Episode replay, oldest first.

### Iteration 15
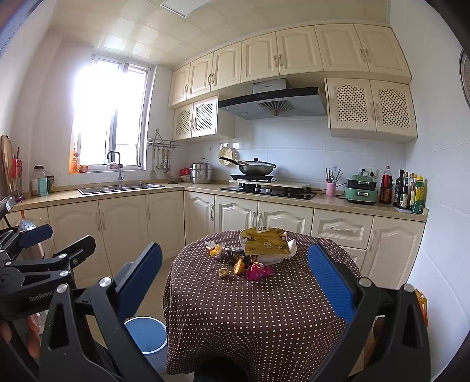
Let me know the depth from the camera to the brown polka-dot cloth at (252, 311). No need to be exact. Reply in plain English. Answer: Measured from the camera, the brown polka-dot cloth at (252, 311) is 30 centimeters away.

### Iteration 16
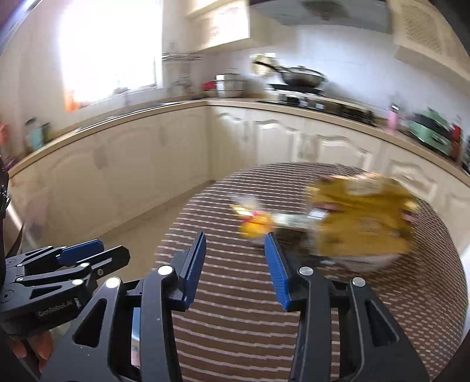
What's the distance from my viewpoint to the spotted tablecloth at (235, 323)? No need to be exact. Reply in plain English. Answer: From where the picture was taken, the spotted tablecloth at (235, 323) is about 13 centimeters away.
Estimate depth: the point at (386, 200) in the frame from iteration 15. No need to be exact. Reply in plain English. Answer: The distance from the camera to the point at (386, 200) in the frame from iteration 15 is 102 centimeters.
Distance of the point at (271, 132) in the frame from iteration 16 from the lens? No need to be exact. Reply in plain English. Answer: From the lens, the point at (271, 132) in the frame from iteration 16 is about 102 centimeters away.
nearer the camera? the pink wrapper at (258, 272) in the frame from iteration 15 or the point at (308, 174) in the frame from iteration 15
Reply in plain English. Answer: In the comparison between the pink wrapper at (258, 272) in the frame from iteration 15 and the point at (308, 174) in the frame from iteration 15, the closer to the camera is the pink wrapper at (258, 272) in the frame from iteration 15.
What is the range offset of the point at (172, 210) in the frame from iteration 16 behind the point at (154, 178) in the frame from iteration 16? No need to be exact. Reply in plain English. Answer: The point at (172, 210) in the frame from iteration 16 is more remote from the camera than the point at (154, 178) in the frame from iteration 16 by 19 centimeters.
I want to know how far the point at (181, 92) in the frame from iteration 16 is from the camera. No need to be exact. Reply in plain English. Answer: The camera sees the point at (181, 92) in the frame from iteration 16 at a depth of 161 centimeters.
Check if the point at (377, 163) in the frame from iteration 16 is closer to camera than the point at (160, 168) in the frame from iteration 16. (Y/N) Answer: Y
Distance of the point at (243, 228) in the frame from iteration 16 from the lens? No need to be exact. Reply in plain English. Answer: From the look of it, the point at (243, 228) in the frame from iteration 16 is 22 centimeters from the camera.
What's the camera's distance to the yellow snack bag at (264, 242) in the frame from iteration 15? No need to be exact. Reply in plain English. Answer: The estimated depth of the yellow snack bag at (264, 242) in the frame from iteration 15 from the camera is 51 centimeters.
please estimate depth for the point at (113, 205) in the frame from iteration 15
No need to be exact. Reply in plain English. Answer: Relative to the camera, the point at (113, 205) in the frame from iteration 15 sits at a depth of 115 centimeters.
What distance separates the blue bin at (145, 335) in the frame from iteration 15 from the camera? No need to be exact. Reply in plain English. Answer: The blue bin at (145, 335) in the frame from iteration 15 has a depth from the camera of 63 centimeters.
